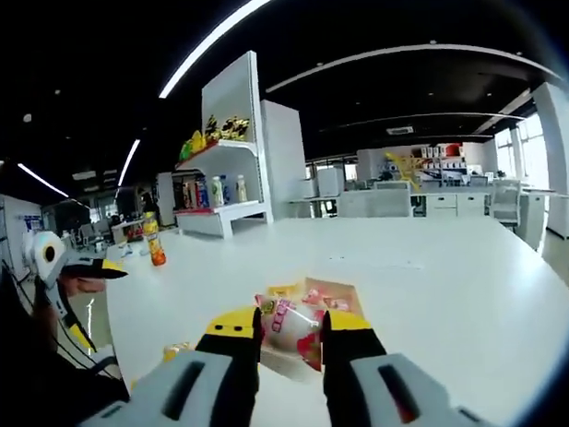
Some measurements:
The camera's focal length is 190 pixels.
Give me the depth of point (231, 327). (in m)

0.07

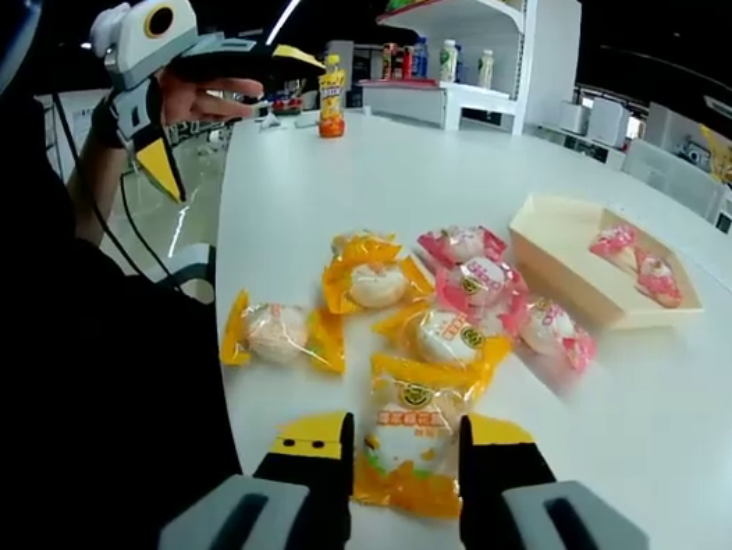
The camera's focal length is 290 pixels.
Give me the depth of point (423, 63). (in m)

0.96

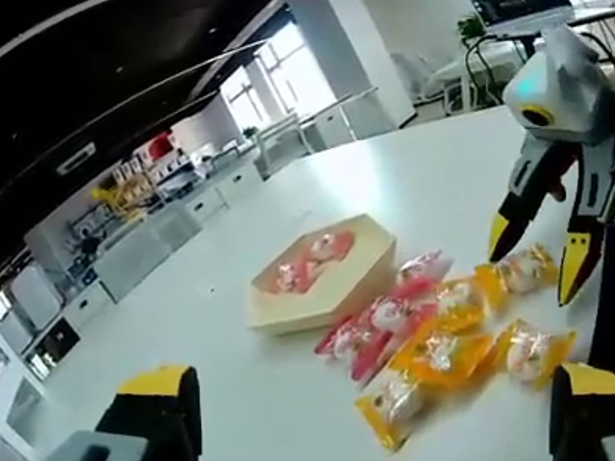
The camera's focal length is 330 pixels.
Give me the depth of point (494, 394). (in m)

0.18

